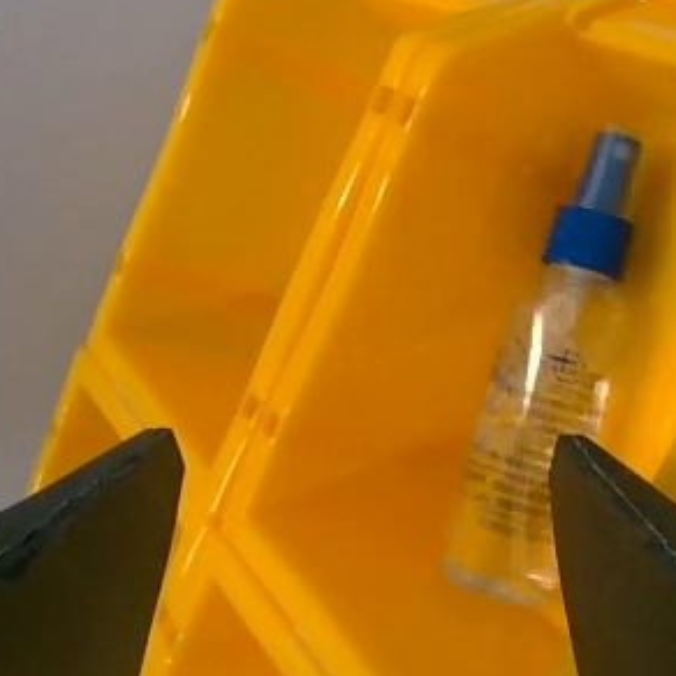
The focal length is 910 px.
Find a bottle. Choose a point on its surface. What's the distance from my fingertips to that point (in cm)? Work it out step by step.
Where the fingertips would meet: at (359, 455), depth ≈ 14.9 cm
Bottle: at (549, 380), depth ≈ 23.5 cm
Ahead = object depth - fingertip depth = 23.5 - 14.9 = 8.6 cm
Right of the fingertips ≈ 4.6 cm
Down from the fingertips ≈ -0.8 cm
Total distance = √(ahead² + right² + down²) = √(8.6² + 4.6² + (-0.8)²) = 9.8 cm
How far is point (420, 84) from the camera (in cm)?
21.4
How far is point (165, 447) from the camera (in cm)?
14.3
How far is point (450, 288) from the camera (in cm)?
24.1
